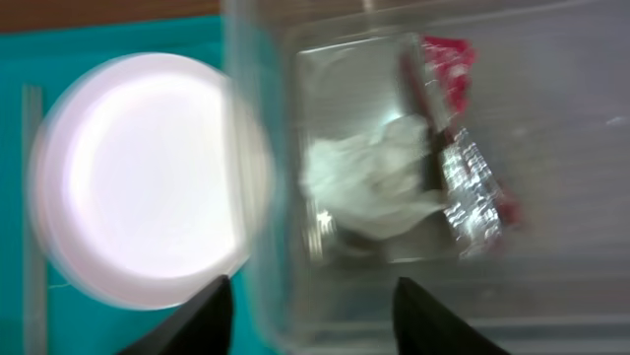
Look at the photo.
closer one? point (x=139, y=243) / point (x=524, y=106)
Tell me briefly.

Point (x=524, y=106), I think.

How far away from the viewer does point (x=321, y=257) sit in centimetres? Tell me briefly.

About 22.7 centimeters from the camera.

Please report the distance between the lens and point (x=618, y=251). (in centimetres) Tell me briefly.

19.9 centimeters from the camera.

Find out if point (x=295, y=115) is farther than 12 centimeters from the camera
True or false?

true

